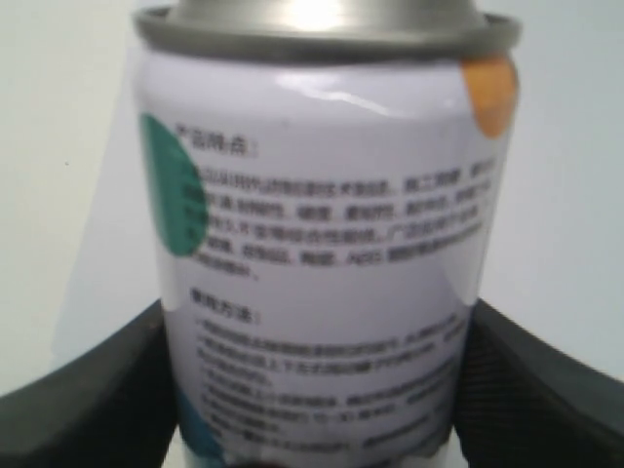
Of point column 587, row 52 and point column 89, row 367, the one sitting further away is point column 587, row 52.
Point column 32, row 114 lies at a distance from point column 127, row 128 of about 5 centimetres.
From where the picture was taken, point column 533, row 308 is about 17 centimetres away.
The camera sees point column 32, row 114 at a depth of 21 centimetres.
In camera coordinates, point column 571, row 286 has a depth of 17 centimetres.
